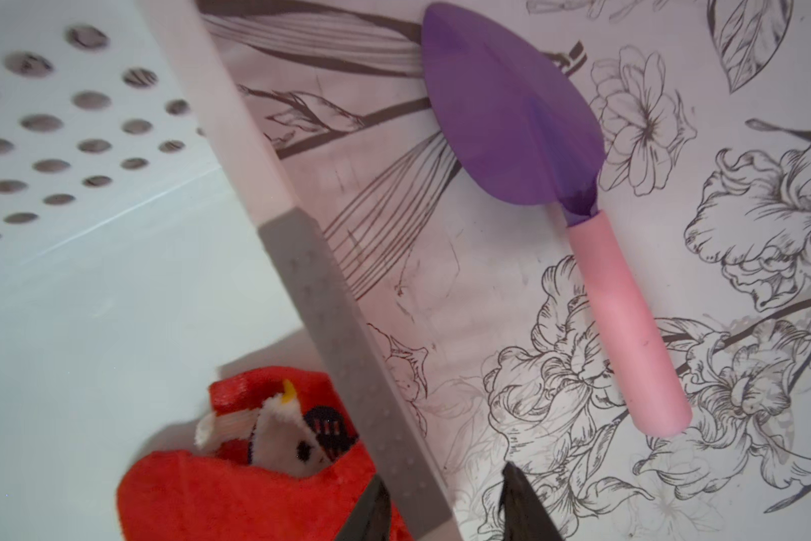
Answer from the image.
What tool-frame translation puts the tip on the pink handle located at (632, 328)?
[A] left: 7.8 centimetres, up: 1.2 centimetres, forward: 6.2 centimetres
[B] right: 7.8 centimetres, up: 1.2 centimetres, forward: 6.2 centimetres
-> [B] right: 7.8 centimetres, up: 1.2 centimetres, forward: 6.2 centimetres
